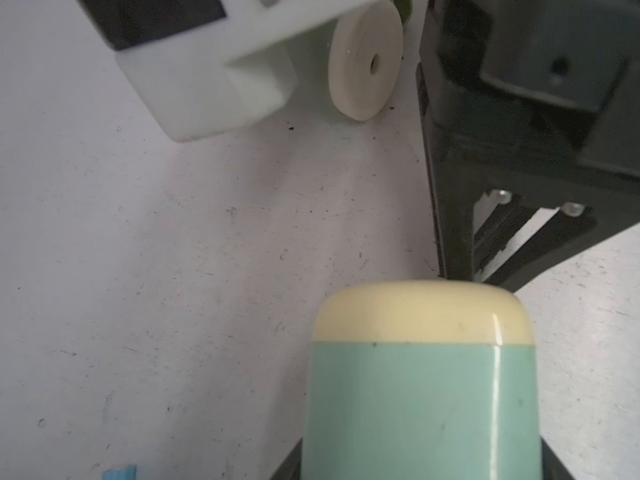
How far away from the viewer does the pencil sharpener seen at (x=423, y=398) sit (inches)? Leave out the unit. 2.6
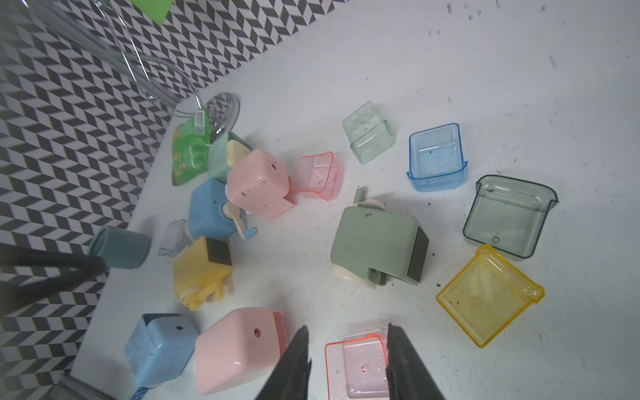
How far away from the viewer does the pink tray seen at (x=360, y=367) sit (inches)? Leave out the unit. 8.2
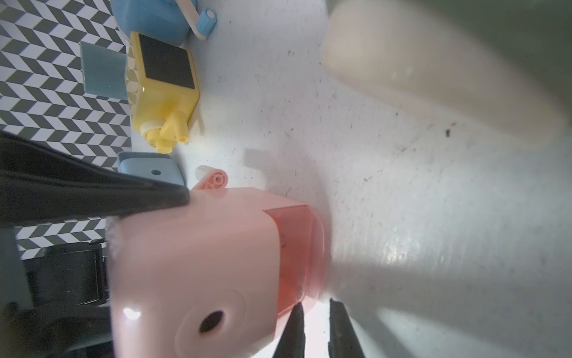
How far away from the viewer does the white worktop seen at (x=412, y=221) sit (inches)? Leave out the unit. 2.9
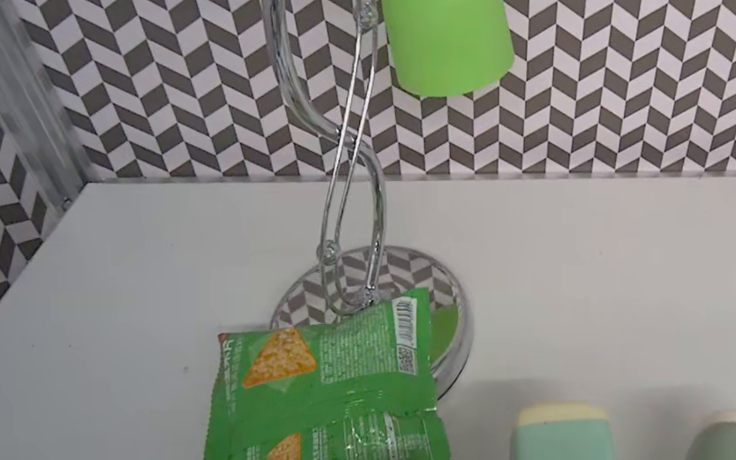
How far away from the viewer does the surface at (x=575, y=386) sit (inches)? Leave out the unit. 16.5
